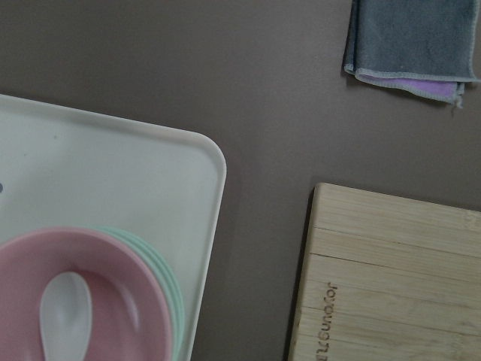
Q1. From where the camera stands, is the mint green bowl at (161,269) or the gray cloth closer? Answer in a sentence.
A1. The closer one is the mint green bowl.

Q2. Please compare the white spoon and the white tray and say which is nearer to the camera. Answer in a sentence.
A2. The white spoon is closer to the camera.

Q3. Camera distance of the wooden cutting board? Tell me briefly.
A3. Looks like 30.3 cm.

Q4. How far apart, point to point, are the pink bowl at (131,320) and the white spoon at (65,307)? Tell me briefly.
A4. approx 5.5 cm

